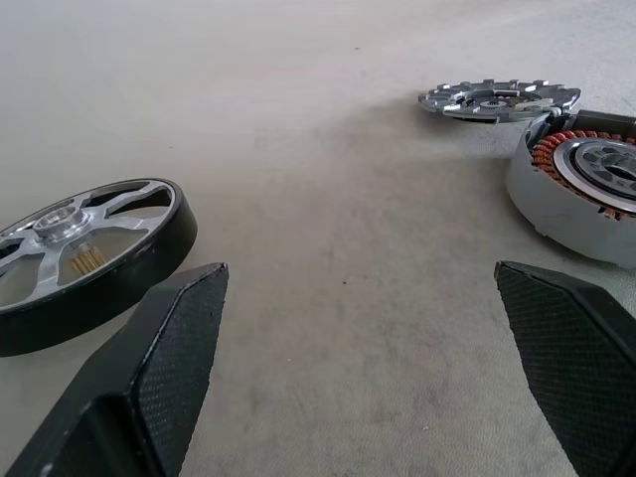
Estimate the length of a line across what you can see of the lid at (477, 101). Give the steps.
Actual size ≈ 8.5 cm
Opposite edges: (419, 101), (576, 101)
Size in pixels = 576 - 419 = 157 px
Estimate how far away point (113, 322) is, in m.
0.14
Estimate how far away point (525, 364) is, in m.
0.09
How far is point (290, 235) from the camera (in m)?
0.17
